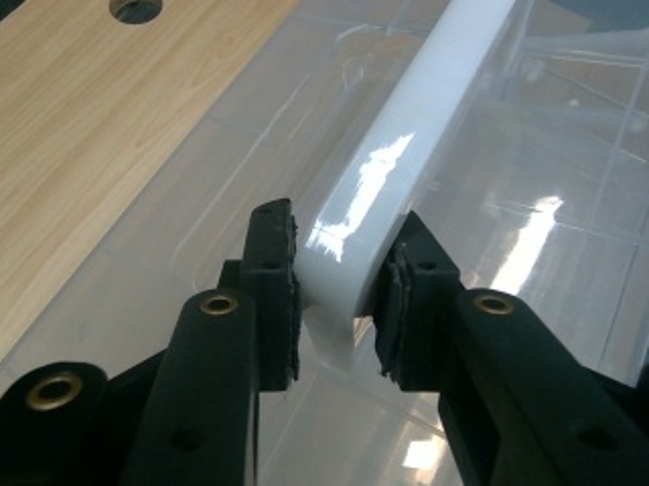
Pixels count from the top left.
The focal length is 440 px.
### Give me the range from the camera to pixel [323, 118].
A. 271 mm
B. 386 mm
B.

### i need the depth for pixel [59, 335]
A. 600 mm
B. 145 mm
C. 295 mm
C.

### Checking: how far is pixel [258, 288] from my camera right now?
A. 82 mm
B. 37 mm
A.

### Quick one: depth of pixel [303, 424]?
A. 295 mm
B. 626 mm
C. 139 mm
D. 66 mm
A.

